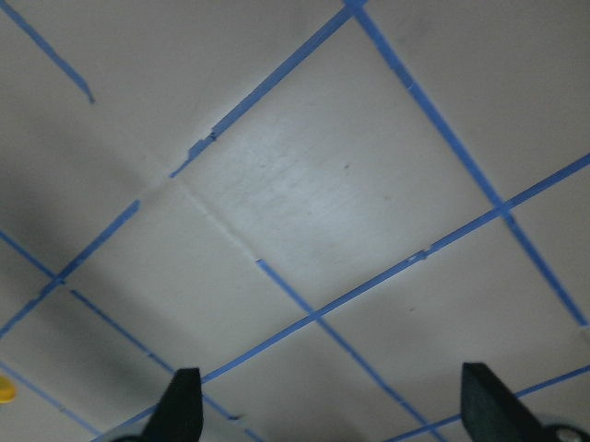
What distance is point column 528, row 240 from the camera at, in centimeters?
44.3 centimeters.
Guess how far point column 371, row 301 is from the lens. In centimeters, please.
50.9 centimeters.
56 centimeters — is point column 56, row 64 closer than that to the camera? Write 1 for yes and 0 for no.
1
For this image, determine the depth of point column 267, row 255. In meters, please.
0.496 meters.
